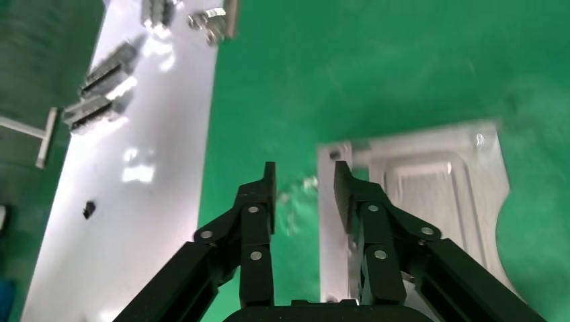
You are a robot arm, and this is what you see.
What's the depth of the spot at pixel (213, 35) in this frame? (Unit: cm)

The depth is 32.8 cm.

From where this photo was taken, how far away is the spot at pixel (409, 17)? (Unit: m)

0.247 m.

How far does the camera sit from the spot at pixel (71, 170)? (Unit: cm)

57.2 cm or so.

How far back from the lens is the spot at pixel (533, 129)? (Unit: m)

It's roughly 0.183 m from the lens.

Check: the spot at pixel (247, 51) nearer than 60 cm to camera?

yes

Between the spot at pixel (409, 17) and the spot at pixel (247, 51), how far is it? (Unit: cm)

15.8 cm

